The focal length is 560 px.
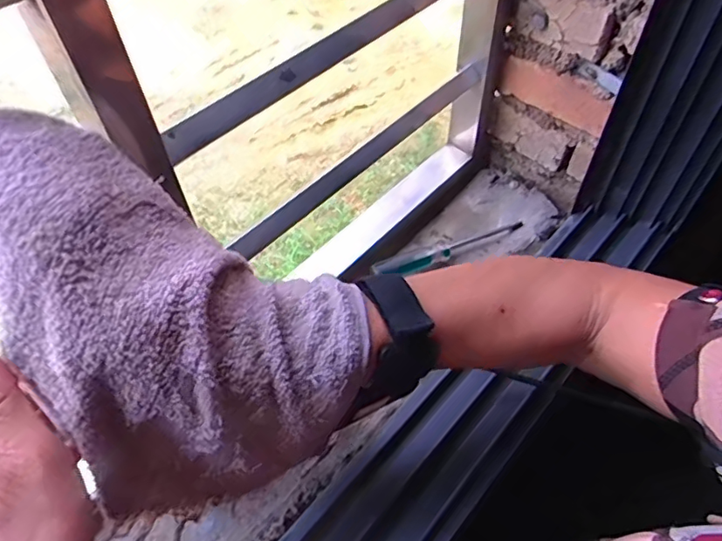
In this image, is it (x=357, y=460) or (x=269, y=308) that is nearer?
(x=269, y=308)

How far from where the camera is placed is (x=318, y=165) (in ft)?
7.910

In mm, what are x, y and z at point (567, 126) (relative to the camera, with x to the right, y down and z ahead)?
(211, -147, 559)

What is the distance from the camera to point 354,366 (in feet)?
0.903

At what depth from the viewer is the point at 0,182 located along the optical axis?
0.222 metres

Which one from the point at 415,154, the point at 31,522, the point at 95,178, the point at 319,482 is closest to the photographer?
the point at 31,522

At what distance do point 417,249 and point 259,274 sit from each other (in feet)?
4.776

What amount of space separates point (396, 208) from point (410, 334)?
0.410 meters

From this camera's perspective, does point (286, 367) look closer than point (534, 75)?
Yes

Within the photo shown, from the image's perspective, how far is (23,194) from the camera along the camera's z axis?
0.223 m

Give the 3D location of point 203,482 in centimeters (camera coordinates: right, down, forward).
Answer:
(-7.5, 10.3, 27.6)

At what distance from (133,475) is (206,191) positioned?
2.105 metres

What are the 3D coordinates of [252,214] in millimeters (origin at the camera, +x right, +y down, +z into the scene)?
(-415, -218, 2203)

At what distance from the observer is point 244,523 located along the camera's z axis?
1.405 feet

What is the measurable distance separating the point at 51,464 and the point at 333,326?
126 mm

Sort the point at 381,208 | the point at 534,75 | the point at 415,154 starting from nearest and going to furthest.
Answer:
the point at 534,75
the point at 381,208
the point at 415,154

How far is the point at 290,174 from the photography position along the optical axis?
2352 millimetres

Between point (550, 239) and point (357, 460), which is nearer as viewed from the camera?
point (357, 460)

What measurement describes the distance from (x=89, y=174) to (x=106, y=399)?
0.093m

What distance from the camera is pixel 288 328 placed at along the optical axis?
0.886ft

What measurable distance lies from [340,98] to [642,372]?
257.8 cm

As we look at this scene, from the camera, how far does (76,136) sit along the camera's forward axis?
254 mm

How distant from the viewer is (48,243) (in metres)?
0.219
